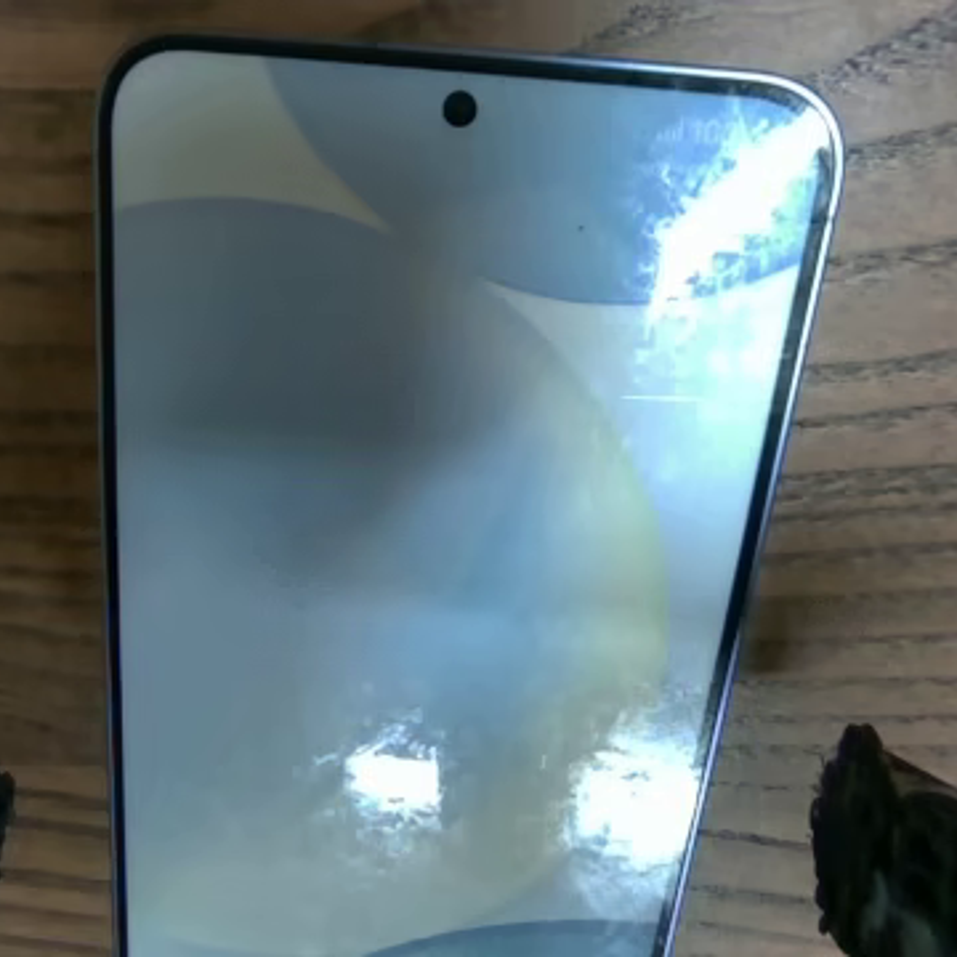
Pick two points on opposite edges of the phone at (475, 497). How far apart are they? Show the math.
True size ≈ 7.5 cm
Edge pixels: (105, 497), (769, 497)
Apparent size = 769 − 105 = 664 px
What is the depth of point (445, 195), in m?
0.087
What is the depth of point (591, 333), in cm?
9.0
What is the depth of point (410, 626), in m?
0.102
